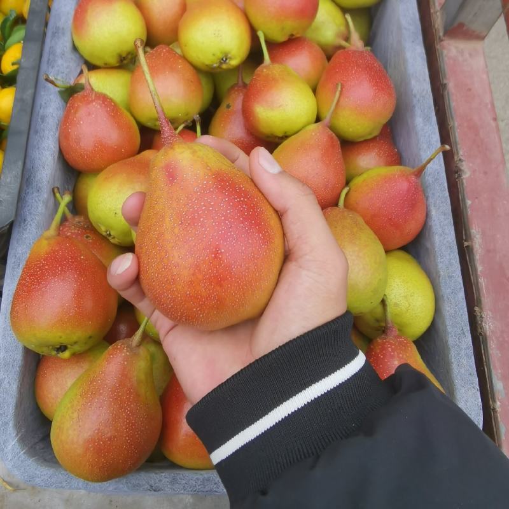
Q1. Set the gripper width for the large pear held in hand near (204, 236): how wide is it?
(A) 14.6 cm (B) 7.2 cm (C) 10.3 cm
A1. B

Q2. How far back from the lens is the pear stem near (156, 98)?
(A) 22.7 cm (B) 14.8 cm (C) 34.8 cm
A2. C

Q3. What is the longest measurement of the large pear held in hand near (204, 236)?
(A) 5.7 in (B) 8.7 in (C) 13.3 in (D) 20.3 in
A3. A

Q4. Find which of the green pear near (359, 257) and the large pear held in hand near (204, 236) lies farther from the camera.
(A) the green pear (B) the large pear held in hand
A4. A

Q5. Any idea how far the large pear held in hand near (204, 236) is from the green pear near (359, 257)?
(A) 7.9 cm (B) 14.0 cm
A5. B

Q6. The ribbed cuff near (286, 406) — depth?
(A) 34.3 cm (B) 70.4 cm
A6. A

